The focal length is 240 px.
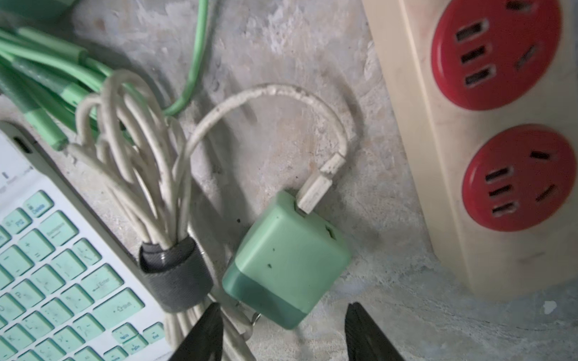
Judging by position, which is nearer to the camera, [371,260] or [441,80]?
[441,80]

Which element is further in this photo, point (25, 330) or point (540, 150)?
point (25, 330)

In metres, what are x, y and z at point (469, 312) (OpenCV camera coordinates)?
(0.104, 0.072, 0.143)

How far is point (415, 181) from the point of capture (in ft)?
0.394

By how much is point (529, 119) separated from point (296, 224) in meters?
0.089

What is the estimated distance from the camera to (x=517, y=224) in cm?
9.6

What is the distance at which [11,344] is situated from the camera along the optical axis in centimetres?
13.8

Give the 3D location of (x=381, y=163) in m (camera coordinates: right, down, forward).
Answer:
(0.045, -0.007, 0.119)

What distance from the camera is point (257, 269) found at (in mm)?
103

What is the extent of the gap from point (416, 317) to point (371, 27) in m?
0.146

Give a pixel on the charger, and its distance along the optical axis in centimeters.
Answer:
(286,258), 10.2 centimeters

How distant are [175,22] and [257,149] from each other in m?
0.060

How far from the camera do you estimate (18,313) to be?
0.430 ft

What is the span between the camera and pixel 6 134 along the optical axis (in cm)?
10.5

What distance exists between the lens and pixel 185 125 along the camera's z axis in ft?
0.363

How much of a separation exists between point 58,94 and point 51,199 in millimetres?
53

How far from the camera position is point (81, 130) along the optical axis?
0.083 meters

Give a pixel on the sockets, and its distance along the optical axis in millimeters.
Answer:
(497, 41), 78 millimeters
